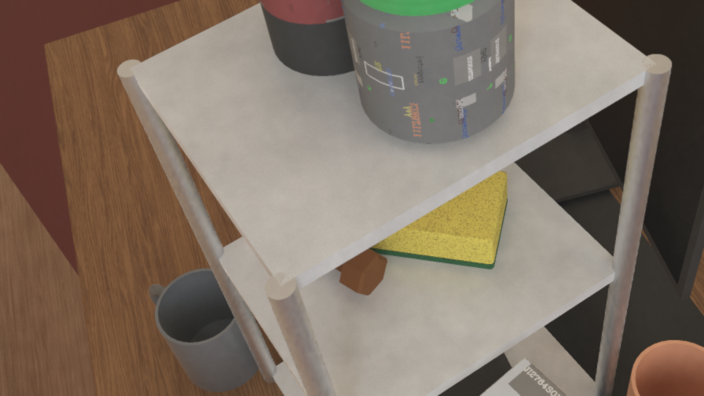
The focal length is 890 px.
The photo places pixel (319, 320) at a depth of 65.8 cm.
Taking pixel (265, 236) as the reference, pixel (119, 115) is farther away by 68.1 cm.
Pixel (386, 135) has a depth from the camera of 49.0 cm.
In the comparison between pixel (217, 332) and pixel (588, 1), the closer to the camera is pixel (588, 1).
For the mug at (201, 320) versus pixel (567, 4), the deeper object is the mug at (201, 320).
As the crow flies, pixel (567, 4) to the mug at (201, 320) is 52.6 cm.
